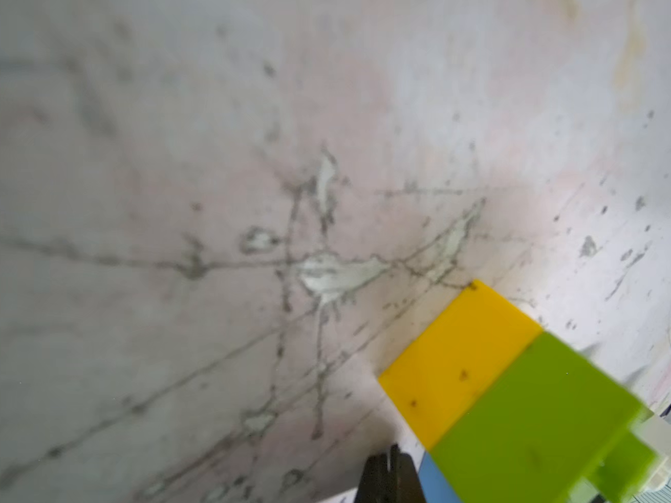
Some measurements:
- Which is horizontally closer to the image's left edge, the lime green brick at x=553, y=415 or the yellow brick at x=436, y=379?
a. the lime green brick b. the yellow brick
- b
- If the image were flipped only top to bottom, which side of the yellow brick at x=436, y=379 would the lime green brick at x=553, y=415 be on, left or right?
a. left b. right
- b
